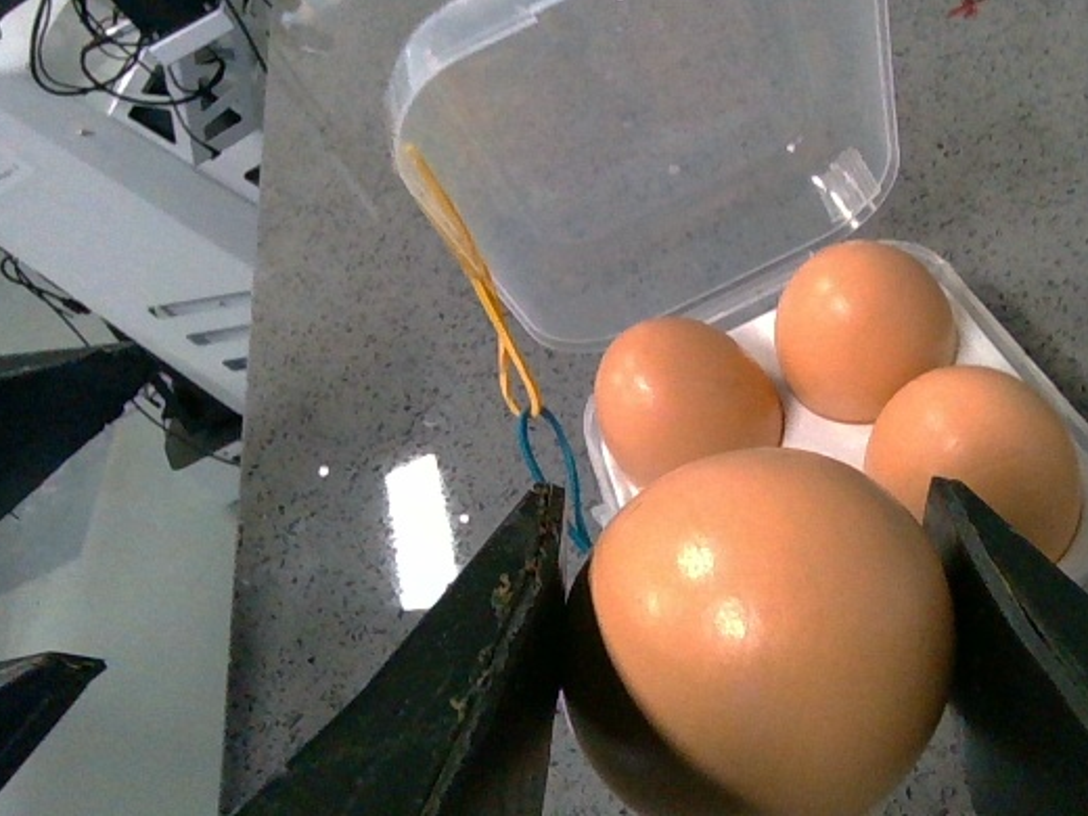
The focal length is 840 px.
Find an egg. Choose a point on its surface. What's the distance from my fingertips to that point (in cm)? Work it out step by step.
Where the fingertips would meet: pixel (726, 510), depth ≈ 10.0 cm
Egg: pixel (865, 323), depth ≈ 18.1 cm
Forward = object depth - fingertip depth = 18.1 - 10.0 = 8.1 cm
Right of the fingertips ≈ 3.6 cm
Down from the fingertips ≈ -2.3 cm
Total distance = √(forward² + right² + down²) = √(8.1² + 3.6² + (-2.3)²) = 9.2 cm
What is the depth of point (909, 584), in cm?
8.1
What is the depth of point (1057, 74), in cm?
29.4
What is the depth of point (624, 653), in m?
0.081
